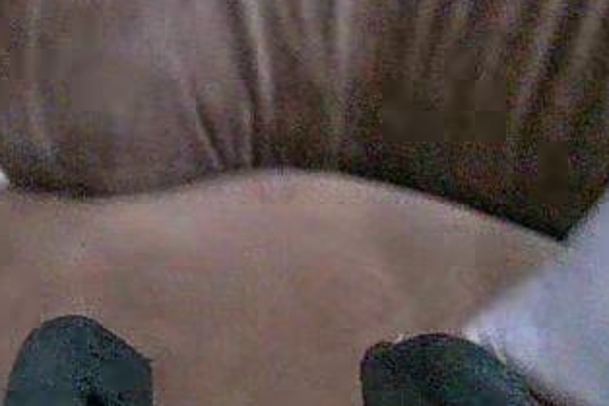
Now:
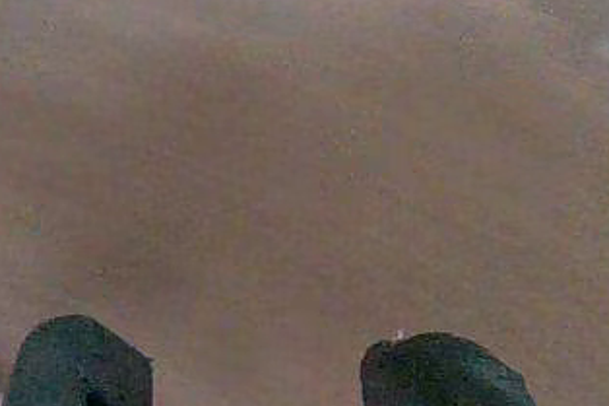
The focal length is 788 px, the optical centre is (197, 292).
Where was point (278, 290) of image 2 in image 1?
out of view
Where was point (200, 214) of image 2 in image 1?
out of view
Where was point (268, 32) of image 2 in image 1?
[192, 350]
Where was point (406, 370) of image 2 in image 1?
on the gripper
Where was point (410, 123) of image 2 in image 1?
out of view
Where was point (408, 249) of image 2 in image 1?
out of view
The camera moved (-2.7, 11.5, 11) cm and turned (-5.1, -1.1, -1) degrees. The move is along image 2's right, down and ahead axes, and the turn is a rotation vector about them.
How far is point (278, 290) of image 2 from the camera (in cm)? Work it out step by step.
Same point in image 1: out of view, so can't triangulate
Depth by eye ≈ 27.0 cm
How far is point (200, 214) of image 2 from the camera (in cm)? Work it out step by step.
Same point in image 1: out of view, so can't triangulate
Depth by eye ≈ 29.3 cm
